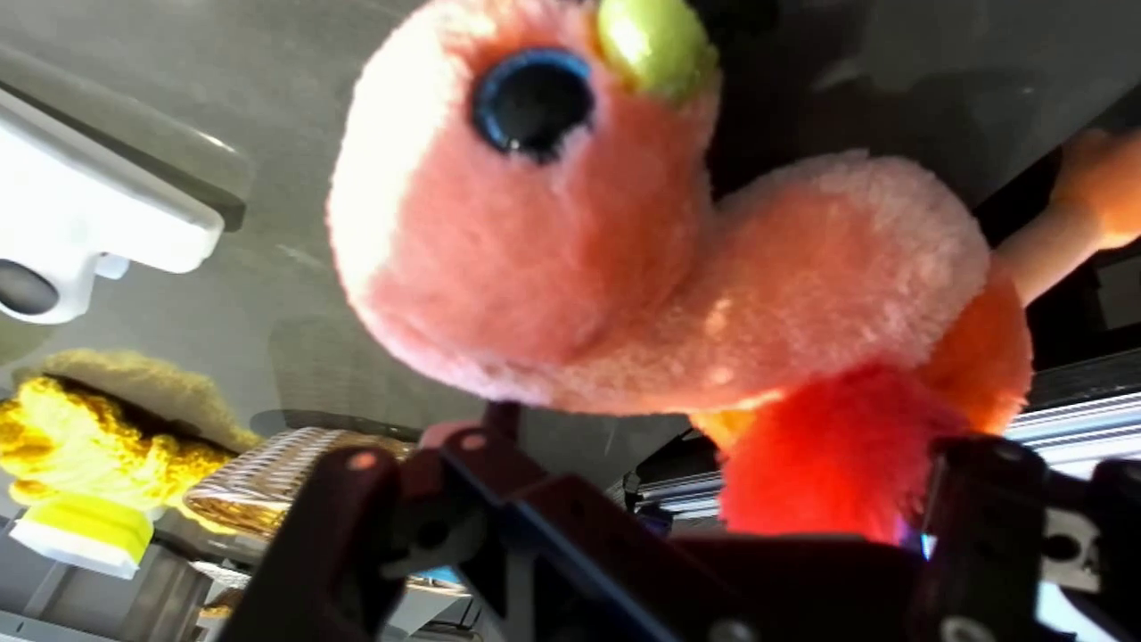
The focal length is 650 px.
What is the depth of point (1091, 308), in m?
0.344
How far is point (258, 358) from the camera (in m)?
0.332
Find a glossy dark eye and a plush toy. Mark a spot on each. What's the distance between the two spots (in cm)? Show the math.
Glossy dark eye: pixel (532, 92), depth ≈ 9.8 cm
Plush toy: pixel (794, 310), depth ≈ 12.9 cm
Gap in the image plane ≈ 5.9 cm
Depth gap = 12.9 − 9.8 = 3.1 cm
Straight-line distance = √(gap in the image plane² + depth gap²) = √(5.9² + 3.1²) = 6.7 cm
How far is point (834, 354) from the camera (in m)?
0.131
